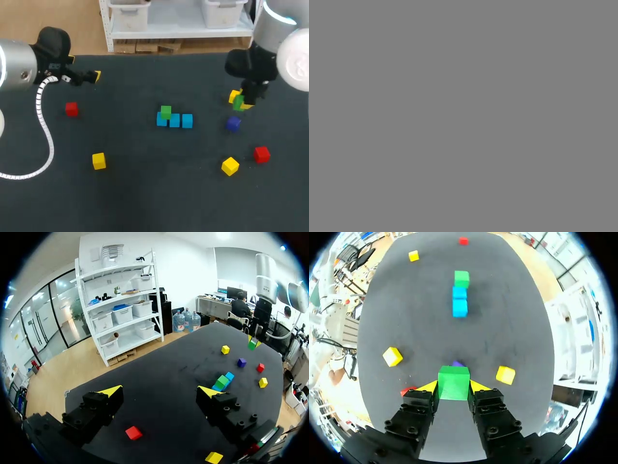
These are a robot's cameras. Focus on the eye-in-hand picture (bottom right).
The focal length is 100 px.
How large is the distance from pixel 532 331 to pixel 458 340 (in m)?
0.227

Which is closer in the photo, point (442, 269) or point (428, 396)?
point (428, 396)

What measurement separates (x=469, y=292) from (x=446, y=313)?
0.088 m

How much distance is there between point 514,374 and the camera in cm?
19.6

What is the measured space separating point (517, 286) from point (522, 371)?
0.280 metres

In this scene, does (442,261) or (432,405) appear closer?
(432,405)

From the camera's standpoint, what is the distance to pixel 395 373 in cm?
21.1

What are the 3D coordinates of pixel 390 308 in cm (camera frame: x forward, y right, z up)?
(22.8, -18.8, 10.3)

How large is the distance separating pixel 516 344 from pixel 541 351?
0.367ft

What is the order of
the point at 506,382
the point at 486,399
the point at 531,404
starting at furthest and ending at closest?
the point at 531,404, the point at 506,382, the point at 486,399

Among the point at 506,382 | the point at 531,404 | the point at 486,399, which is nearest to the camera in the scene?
the point at 486,399

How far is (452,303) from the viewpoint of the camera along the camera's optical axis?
239mm

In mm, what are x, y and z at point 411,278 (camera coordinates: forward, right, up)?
(242, -137, 202)

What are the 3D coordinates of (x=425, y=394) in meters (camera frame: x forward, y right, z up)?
(0.073, -0.026, -0.040)

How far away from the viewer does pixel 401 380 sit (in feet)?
0.689

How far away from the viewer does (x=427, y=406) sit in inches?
2.53

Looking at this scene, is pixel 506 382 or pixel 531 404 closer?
pixel 506 382

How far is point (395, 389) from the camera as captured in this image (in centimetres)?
20.6

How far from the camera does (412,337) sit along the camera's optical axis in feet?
0.735

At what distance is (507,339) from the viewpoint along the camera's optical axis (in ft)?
0.781

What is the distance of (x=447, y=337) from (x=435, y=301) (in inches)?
3.90

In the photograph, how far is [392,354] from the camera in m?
0.186

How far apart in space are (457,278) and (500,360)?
0.703ft
